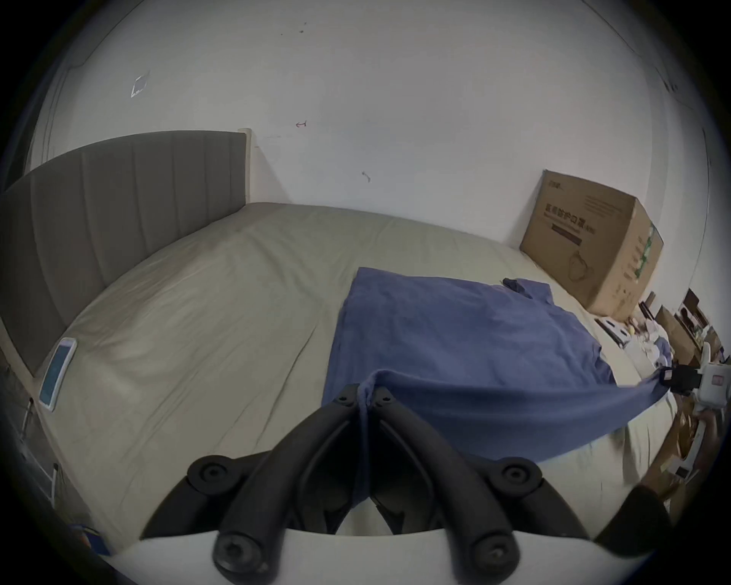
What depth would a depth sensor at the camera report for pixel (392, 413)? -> ~7.9 centimetres
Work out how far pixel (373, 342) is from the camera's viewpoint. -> ~28.1 centimetres
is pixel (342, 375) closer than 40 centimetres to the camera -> Yes
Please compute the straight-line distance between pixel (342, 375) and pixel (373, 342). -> ~6.6 centimetres
